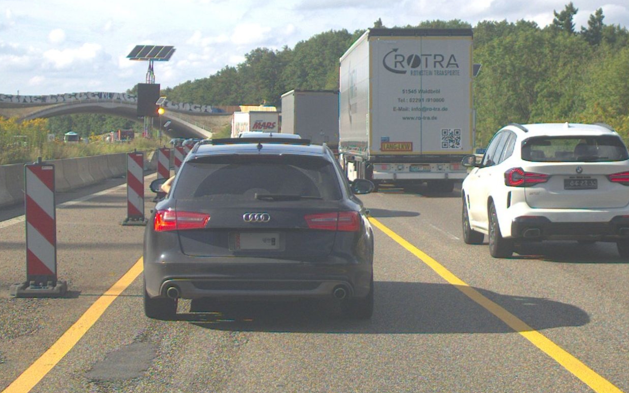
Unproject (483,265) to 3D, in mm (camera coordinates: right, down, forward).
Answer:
(1956, 798, 20204)

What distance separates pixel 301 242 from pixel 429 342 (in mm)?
1201

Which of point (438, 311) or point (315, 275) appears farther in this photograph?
point (438, 311)

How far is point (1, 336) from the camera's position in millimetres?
12947

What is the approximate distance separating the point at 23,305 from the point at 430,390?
584cm

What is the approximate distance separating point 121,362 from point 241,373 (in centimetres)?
102

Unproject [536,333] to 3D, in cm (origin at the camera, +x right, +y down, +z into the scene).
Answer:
(171, 105, 1343)

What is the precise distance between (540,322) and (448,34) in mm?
28015

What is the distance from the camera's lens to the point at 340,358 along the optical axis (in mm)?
11810

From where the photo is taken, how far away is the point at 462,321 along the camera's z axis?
46.8ft

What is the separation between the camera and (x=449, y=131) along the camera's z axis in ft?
138

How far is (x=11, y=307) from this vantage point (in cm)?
1523

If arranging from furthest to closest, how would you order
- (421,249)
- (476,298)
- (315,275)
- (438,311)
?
1. (421,249)
2. (476,298)
3. (438,311)
4. (315,275)

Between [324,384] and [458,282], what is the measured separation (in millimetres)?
7767

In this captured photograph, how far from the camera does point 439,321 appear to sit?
14.3 metres

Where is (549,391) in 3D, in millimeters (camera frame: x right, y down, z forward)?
(1401, 1161, 10445)

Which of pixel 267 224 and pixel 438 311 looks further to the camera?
pixel 438 311

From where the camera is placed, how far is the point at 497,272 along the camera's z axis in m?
19.4

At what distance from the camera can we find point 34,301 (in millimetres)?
15672

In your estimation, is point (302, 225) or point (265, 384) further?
point (302, 225)

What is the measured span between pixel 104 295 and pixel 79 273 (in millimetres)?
2375

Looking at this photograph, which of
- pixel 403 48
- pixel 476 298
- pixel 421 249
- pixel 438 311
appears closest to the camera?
pixel 438 311

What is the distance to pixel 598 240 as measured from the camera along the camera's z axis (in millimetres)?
20672
